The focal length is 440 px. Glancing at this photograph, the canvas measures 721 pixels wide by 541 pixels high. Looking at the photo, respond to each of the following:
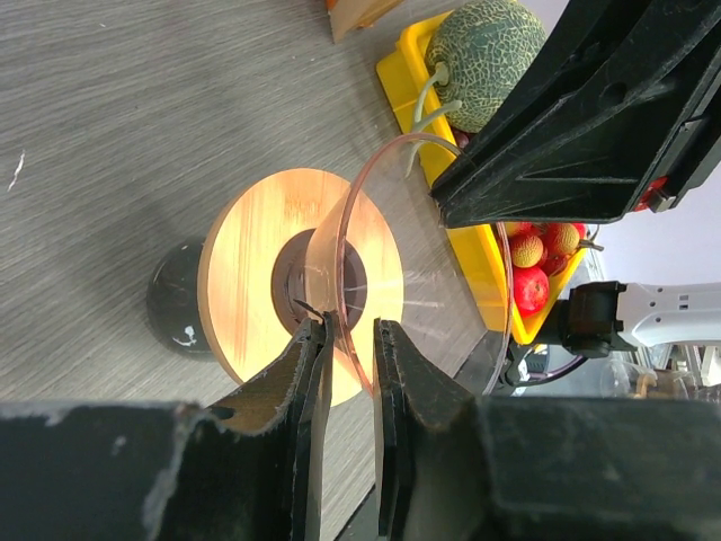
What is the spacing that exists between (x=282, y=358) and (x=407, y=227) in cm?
12.7

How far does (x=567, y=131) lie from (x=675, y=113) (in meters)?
0.03

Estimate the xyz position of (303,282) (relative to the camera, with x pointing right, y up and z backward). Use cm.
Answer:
(-2.7, -0.4, -20.7)

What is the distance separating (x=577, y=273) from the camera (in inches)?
30.55

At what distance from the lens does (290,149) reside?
1.251 ft

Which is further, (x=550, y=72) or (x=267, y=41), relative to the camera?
(x=267, y=41)

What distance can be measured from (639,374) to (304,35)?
2.694ft

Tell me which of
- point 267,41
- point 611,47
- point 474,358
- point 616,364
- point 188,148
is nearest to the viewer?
point 611,47

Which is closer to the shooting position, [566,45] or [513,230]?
[566,45]

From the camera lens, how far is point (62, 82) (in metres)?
0.27

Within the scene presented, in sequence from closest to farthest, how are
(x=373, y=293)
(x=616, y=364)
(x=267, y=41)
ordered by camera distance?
(x=373, y=293) → (x=267, y=41) → (x=616, y=364)

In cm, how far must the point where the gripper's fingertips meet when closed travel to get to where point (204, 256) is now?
7.8

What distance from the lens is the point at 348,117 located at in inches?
16.90

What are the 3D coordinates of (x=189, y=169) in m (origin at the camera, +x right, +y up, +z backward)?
(-0.125, 0.075, -0.321)

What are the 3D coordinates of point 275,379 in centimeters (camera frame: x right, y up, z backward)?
(-1.8, -2.2, -9.1)

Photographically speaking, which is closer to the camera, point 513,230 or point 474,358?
point 474,358

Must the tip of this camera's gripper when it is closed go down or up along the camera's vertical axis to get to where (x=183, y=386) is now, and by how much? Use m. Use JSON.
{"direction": "down", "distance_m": 0.061}

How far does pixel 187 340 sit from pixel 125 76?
18.5cm

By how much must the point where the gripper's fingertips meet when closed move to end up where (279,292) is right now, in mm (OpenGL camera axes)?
(-34, 9, -54)

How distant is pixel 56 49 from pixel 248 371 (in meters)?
0.24

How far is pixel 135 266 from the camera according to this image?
11.53 inches

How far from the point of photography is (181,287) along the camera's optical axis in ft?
1.03

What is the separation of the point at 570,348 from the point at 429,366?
0.51 metres

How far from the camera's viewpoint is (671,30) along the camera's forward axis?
5.13 inches

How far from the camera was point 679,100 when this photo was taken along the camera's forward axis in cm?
14.6

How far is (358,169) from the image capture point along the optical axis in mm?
434

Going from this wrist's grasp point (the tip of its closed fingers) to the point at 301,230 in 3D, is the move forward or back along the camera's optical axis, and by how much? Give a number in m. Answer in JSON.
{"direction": "forward", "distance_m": 0.064}
